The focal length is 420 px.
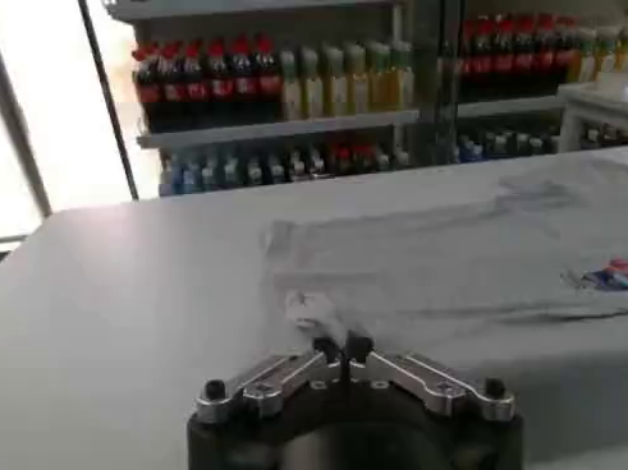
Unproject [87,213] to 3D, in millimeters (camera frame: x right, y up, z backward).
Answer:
(-312, 29, -580)

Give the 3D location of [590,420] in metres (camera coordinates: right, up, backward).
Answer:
(0.161, -0.108, -0.241)

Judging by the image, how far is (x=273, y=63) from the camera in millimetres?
1268

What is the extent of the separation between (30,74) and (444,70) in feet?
5.461

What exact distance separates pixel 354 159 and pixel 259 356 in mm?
1172

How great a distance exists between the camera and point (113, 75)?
1.688 metres

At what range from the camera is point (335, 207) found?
541mm

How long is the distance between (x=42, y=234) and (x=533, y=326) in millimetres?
553

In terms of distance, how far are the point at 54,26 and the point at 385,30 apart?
131.8 cm

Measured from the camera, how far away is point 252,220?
52.2cm

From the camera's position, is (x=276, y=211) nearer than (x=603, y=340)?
No

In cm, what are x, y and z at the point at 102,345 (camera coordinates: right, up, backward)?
(-16.7, -8.7, -33.1)

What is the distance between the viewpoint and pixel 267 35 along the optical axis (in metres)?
1.509

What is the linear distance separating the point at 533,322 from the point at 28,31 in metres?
2.100

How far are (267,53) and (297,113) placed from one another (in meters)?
0.194

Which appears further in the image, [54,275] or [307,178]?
[307,178]

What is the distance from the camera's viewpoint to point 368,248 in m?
0.430

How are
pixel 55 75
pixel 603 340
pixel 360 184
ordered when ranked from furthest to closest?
pixel 55 75, pixel 360 184, pixel 603 340

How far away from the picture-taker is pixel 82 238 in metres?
0.510

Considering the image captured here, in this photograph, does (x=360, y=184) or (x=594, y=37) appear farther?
(x=594, y=37)

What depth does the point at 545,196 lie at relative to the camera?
0.519 metres

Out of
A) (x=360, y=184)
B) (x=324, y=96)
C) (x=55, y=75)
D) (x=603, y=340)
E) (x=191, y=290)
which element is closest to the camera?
(x=603, y=340)

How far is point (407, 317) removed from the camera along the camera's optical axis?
1.048 feet
